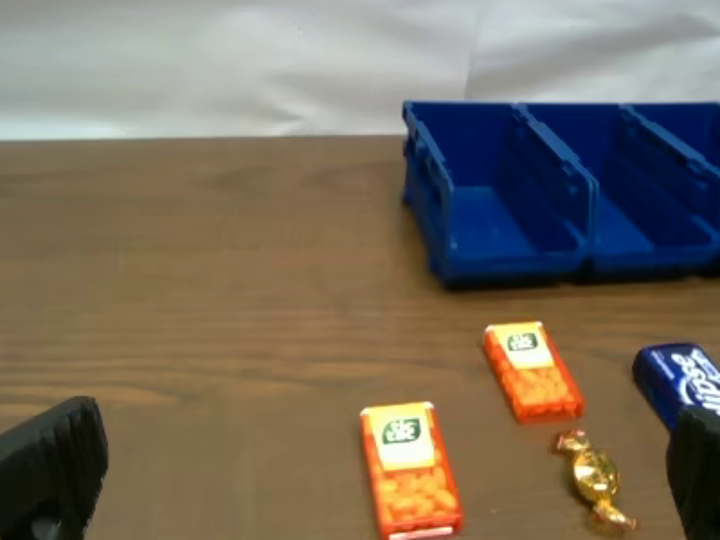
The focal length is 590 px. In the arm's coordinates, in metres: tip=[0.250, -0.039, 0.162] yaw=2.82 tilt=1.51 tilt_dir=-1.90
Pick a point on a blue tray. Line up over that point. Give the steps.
Blue tray: at (560, 191)
Going straight down, the gripper lands: below the picture
Error right in the picture ~ 0.121 m
Error up in the picture ~ 0.311 m
Picture right, in the arm's axes = (cos(yaw), sin(yaw)) = (cos(2.82), sin(2.82)) = (-0.949, 0.316)
Picture up, in the arm's axes = (-sin(yaw), cos(yaw)) = (-0.316, -0.949)
Move = error right * picture right + error up * picture up = 0.121 * (-0.949, 0.316) + 0.311 * (-0.316, -0.949) = (-0.213, -0.257) m
Goal = tip + move = (0.250, -0.039) + (-0.213, -0.257) = (0.037, -0.296) m
Distance to move = sqrt((-0.213)**2 + (-0.257)**2) = 0.334 m
Already lined up (within 0.02 m)? 0.334 >= 0.02, so no
